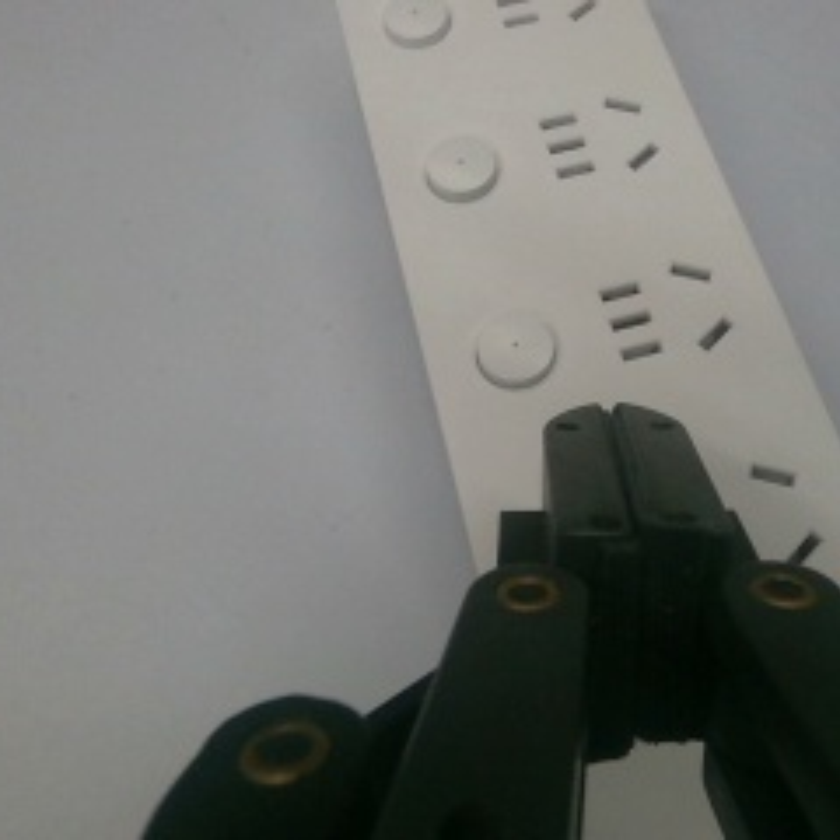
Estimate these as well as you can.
Query: Which way should the wrist camera pan, right or left, to bring the power strip to the middle of the image?
Result: right
Query: A vertical line starts at the photo's centre and slides sideways. To reach a side edge without ever crossing the power strip, which way should it slide, left or right?
Result: left
